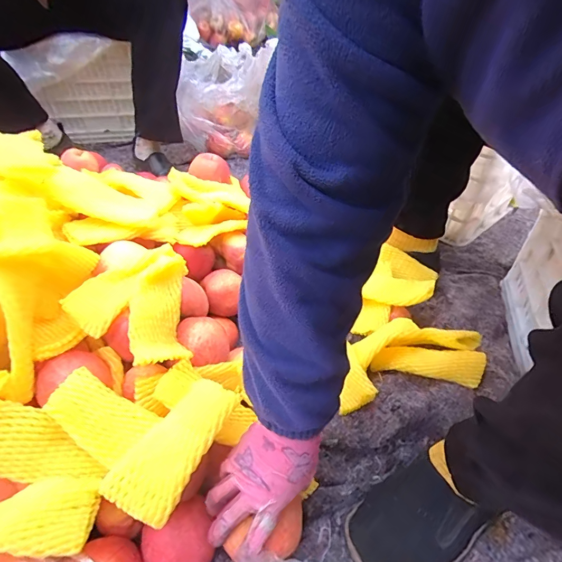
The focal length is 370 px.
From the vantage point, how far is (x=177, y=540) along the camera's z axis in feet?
1.259

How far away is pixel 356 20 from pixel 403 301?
1.527 feet

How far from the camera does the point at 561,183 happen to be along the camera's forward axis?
0.187m

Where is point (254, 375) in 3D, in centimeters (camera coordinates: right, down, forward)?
(-2.3, 8.2, 32.4)

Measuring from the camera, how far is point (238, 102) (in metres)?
1.010

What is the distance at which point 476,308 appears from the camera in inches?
26.23

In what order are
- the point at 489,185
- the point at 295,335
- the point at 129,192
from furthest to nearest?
1. the point at 489,185
2. the point at 129,192
3. the point at 295,335

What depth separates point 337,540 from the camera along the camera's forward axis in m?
0.432

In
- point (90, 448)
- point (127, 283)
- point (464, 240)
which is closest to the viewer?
point (90, 448)

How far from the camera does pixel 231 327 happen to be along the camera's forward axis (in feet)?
1.959

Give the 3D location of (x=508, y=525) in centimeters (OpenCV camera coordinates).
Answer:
(26.8, 28.7, 43.8)

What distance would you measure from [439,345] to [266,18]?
180.1 cm

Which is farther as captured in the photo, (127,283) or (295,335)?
(127,283)

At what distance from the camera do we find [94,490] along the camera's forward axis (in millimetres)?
342

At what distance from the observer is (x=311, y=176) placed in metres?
0.236

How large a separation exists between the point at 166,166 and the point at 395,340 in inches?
28.66

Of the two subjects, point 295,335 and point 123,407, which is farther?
point 123,407

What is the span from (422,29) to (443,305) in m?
0.554

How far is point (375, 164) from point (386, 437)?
0.386m

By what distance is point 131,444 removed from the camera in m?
0.372

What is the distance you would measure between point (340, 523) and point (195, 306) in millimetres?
331

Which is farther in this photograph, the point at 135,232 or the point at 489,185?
the point at 489,185

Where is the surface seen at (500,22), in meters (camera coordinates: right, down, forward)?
(0.094, -0.111, 0.160)
